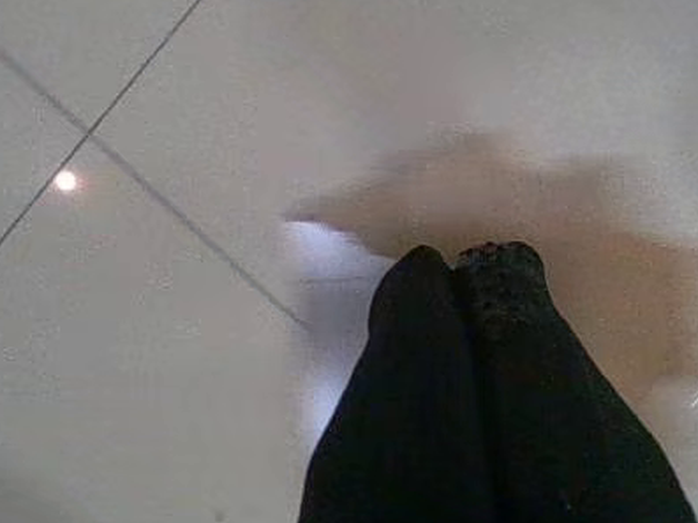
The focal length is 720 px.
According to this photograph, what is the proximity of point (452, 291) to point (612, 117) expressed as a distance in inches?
20.67

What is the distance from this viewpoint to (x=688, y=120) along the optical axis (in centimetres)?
54.7

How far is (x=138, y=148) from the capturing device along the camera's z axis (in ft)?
2.232

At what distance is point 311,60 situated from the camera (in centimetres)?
62.5

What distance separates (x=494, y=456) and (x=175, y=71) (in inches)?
25.79

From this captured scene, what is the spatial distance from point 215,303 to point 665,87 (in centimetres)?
41.8

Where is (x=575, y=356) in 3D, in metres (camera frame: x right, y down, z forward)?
(0.023, 0.010, 0.071)

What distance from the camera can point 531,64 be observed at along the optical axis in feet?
1.892

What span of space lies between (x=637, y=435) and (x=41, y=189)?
71.5 centimetres

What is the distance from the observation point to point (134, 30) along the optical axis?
67.9 cm

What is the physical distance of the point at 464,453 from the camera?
0.062 m

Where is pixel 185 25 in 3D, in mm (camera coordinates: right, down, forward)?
(-149, -217, 662)

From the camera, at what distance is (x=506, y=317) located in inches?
2.99

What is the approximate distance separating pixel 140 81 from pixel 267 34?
13.3cm

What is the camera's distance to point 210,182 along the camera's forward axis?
65.4 cm

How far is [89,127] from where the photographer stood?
68.8 cm

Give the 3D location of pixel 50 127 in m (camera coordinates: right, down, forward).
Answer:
(-0.286, -0.129, 0.706)
